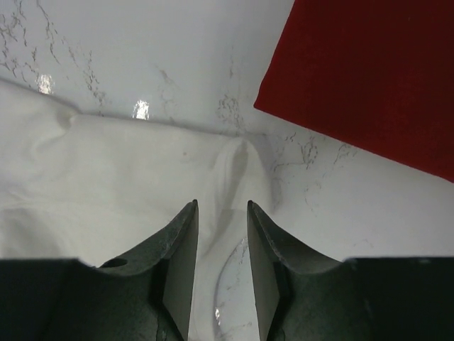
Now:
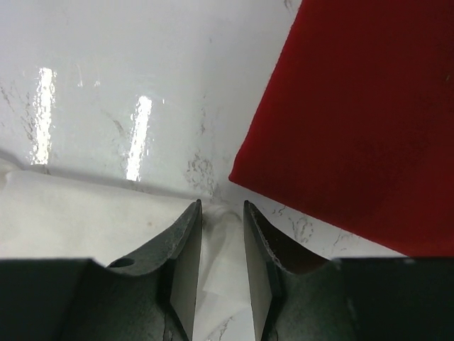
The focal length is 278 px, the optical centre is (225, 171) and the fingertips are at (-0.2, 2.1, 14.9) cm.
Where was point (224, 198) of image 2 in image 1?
[248, 129]
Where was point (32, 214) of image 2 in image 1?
[88, 152]
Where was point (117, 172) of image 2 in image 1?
[160, 113]
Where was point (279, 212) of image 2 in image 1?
[290, 139]
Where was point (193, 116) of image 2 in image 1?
[223, 65]
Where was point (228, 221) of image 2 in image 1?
[249, 149]
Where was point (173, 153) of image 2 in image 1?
[207, 95]
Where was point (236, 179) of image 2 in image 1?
[259, 106]
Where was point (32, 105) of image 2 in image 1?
[93, 61]
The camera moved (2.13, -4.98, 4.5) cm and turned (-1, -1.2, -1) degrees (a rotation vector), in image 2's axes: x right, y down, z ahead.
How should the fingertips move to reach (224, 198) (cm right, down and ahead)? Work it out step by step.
In image 1: (248, 129)
Lens distortion: small
With the camera's turn undone = (248, 129) rotated by (1, 1.2, 1) degrees = (255, 124)
Shift in y = 124 − 198 = -74 px
Pixels from centre = 124 − 171 = -47 px
Depth = (focal length × move down − pixels from centre × move ahead) / shift = (278 × (-4.98) − (-47) × 4.5) / (-74) = (-1384.44 − (-211.5)) / (-74) = -1172.94 / (-74) = 15.9 cm
Right of the camera = (x − centre x) × depth / focal length = (224 − 225) × 15.9 / 278 = -0.1 cm
Down from the camera = (y − centre y) × depth / focal length = (198 − 171) × 15.9 / 278 = 1.5 cm
Offset = (right, down, depth) − fingertips = (-0.1, 1.5, 15.9) − (-0.2, 2.1, 14.9) = (0.1, -0.6, 1.0) cm
Would closing now pinch that exact spot? maybe
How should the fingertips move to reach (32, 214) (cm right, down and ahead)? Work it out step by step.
In image 1: (88, 152)
Lens distortion: small
With the camera's turn undone = (88, 152) rotated by (1, 1.2, 1) degrees = (95, 145)
Shift in y = 145 − 214 = -69 px
Pixels from centre = 145 − 171 = -26 px
Depth = (focal length × move down − pixels from centre × move ahead) / shift = (278 × (-4.98) − (-26) × 4.5) / (-69) = (-1384.44 − (-117)) / (-69) = -1267.44 / (-69) = 18.4 cm
Right of the camera ≈ -13.0 cm
Down from the camera ≈ 2.9 cm
Offset = (right, down, depth) − fingertips = (-13.0, 2.9, 18.4) − (-0.2, 2.1, 14.9) = (-12.8, 0.8, 3.5) cm
Would closing now pinch that exact spot? no
